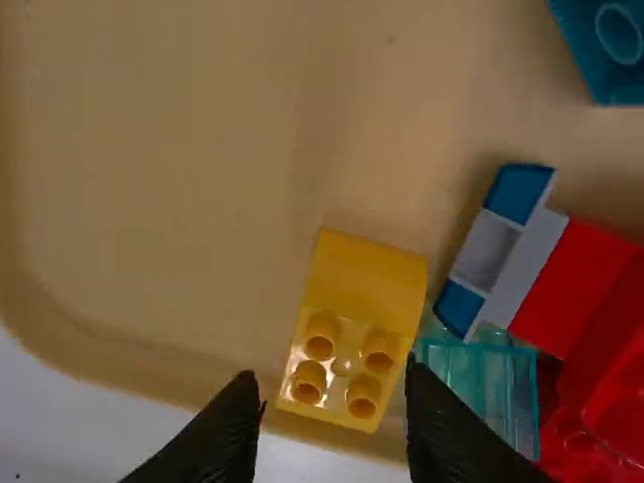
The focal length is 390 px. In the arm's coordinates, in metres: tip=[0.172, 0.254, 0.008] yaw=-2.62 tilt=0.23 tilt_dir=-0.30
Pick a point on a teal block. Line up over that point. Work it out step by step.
Teal block: at (483, 387)
Spot straight below the gripper: (341, 353)
Offset right in the image ≈ 0.041 m
Offset up in the image ≈ -0.013 m
Image right, in the arm's axes = (cos(yaw), sin(yaw)) = (cos(-2.62), sin(-2.62)) = (-0.867, -0.498)
Image up, in the arm's axes = (-sin(yaw), cos(yaw)) = (0.498, -0.867)
Move = offset right · image right + offset up · image up = 0.041 · (-0.867, -0.498) + (-0.013) · (0.498, -0.867) = (-0.042, -0.009) m
New position = tip + move = (0.172, 0.254) + (-0.042, -0.009) = (0.130, 0.245) m
Distance to move = √((-0.042)² + (-0.009)²) = 0.043 m
Lined up before moving (within 0.02 m)? 0.043 ≥ 0.02, so no
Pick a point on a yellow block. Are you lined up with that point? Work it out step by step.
Yellow block: at (355, 328)
Spot straight below the gripper: (341, 353)
Offset right in the image ≈ 0.004 m
Offset up in the image ≈ 0.008 m
Image right, in the arm's axes = (cos(yaw), sin(yaw)) = (cos(-2.62), sin(-2.62)) = (-0.867, -0.498)
Image up, in the arm's axes = (-sin(yaw), cos(yaw)) = (0.498, -0.867)
Move = offset right · image right + offset up · image up = 0.004 · (-0.867, -0.498) + 0.008 · (0.498, -0.867) = (0.001, -0.009) m
New position = tip + move = (0.172, 0.254) + (0.001, -0.009) = (0.173, 0.245) m
Distance to move = √(0.001² + (-0.009)²) = 0.009 m
Lined up (within 0.02 m)? 0.009 < 0.02, so yes
